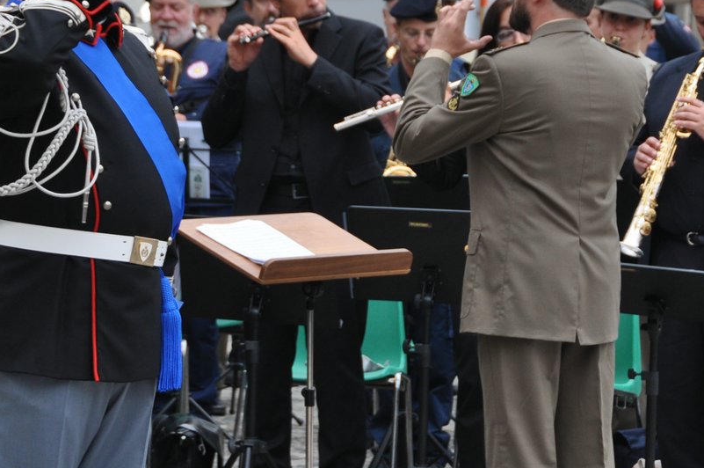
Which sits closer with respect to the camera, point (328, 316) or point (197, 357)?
point (328, 316)

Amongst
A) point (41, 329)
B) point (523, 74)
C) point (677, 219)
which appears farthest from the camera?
point (677, 219)

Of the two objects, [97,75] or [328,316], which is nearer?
[97,75]

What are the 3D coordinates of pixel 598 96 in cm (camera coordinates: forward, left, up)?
(982, -73, 41)

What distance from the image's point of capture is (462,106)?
9805mm

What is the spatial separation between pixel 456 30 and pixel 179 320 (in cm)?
229

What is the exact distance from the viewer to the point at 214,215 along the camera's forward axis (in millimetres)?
16552

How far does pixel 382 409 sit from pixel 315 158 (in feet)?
11.3

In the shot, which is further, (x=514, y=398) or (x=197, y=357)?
(x=197, y=357)

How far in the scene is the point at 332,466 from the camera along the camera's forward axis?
13629 millimetres

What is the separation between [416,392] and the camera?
1522 cm

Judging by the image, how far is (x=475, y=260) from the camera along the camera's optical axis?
32.8ft

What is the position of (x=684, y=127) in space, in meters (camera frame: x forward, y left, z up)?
(12.04, -1.21, 0.39)

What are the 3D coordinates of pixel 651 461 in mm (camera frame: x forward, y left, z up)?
(12184, -1101, -834)

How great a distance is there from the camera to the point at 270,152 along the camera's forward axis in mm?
13521

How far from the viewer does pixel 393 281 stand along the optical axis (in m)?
13.2

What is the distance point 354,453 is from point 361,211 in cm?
171

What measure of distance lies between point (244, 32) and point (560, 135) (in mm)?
3711

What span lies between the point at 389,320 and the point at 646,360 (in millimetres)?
2775

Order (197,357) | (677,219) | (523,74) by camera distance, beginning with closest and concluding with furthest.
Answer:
(523,74)
(677,219)
(197,357)

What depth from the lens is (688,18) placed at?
58405 mm

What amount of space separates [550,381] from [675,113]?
8.19 feet

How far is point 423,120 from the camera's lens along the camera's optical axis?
10.0 m
